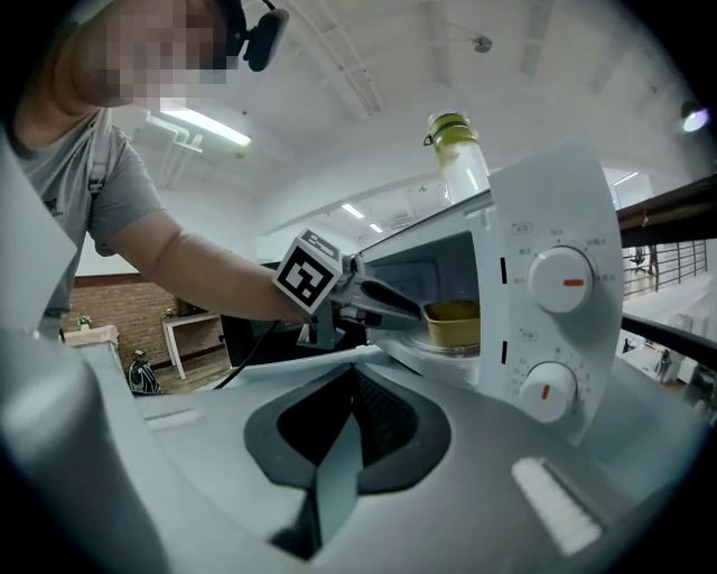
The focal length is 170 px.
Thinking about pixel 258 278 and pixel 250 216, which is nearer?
pixel 258 278

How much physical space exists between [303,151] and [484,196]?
349.9cm

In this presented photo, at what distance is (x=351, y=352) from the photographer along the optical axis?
0.41 m

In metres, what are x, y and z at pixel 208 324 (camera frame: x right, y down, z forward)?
(-2.614, 0.767, 2.460)

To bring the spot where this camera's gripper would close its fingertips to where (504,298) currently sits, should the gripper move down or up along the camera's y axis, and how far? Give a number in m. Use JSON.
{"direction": "up", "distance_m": 0.038}

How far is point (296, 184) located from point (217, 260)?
3186 millimetres

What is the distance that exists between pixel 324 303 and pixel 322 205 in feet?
8.88

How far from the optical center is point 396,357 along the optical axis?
323 mm

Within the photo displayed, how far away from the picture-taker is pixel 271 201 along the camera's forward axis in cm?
303.9

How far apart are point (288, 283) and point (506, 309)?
22.0 centimetres

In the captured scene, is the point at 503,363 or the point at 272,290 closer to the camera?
the point at 503,363

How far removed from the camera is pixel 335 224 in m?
4.66

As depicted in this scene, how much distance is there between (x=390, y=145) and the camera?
196.2cm

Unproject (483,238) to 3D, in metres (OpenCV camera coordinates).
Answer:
(0.124, -0.042, 0.137)

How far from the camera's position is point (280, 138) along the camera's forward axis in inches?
85.67

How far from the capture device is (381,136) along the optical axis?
1985mm

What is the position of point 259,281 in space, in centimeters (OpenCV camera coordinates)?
(-12.4, 0.0, 20.6)

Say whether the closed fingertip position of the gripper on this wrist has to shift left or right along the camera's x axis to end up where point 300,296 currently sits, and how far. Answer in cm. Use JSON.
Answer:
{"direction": "left", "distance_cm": 5.4}

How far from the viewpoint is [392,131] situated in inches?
75.08

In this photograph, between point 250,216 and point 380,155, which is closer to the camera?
point 380,155

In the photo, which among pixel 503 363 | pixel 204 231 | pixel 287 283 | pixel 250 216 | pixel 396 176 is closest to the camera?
pixel 503 363

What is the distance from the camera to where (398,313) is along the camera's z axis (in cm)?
21.2

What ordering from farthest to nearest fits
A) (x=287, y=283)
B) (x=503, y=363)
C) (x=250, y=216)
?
(x=250, y=216) → (x=287, y=283) → (x=503, y=363)

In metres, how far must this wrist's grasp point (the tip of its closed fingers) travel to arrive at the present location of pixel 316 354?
0.34

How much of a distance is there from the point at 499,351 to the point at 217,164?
147.79 inches

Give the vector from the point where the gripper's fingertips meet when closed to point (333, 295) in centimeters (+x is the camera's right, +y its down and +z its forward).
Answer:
(-1.7, -3.8, 8.7)

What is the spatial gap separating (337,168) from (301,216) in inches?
39.76
